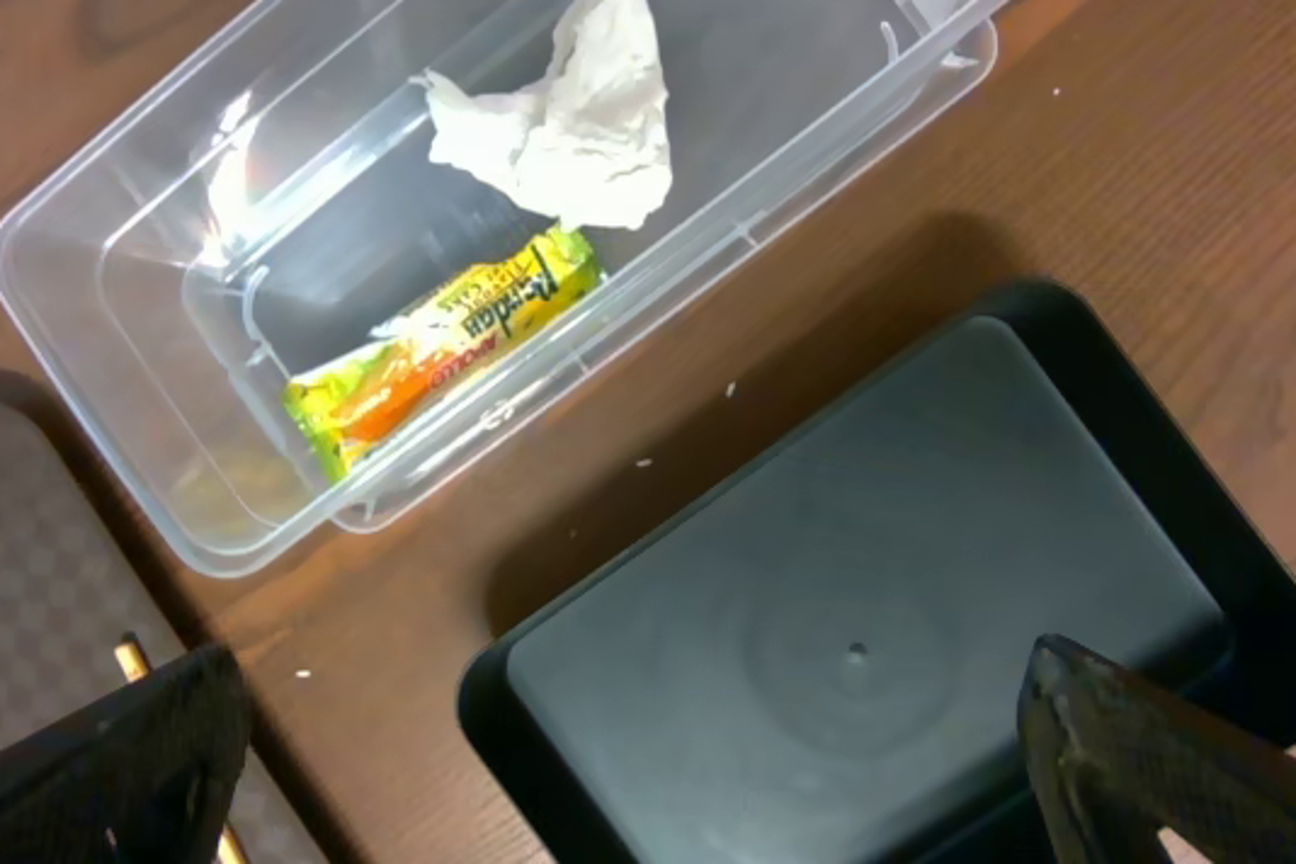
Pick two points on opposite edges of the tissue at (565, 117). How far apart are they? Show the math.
Real size ≈ 8.9 cm
Opposite edges: (434, 140), (665, 100)
Apparent size = √((665 − 434)² + (140 − 100)²) = 234 px
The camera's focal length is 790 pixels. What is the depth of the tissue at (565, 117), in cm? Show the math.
Depth = focal length × real size ÷ apparent size = 790 × 8.9 ÷ 234 = 30.0 cm
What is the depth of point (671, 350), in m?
0.320
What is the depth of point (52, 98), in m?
0.343
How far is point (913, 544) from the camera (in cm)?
31.2
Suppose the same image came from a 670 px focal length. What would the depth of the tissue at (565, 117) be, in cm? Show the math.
Depth = focal length × real size ÷ apparent size = 670 × 8.9 ÷ 234 = 25.5 cm
